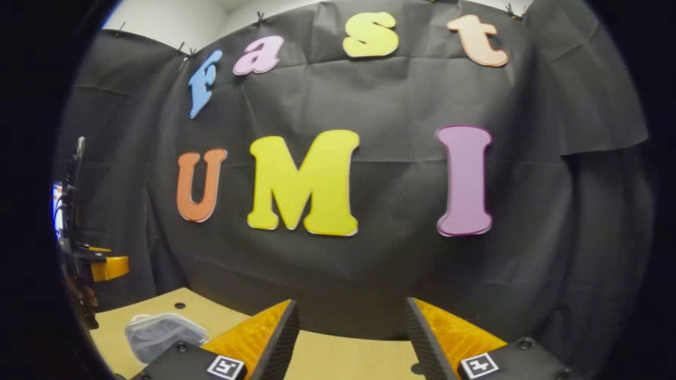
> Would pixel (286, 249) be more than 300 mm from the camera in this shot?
Yep.
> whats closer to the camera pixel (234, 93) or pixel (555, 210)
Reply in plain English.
In the comparison between pixel (234, 93) and pixel (555, 210), the closer to the camera is pixel (555, 210).
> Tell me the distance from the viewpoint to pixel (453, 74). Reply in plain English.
The photo places pixel (453, 74) at a depth of 620 mm.
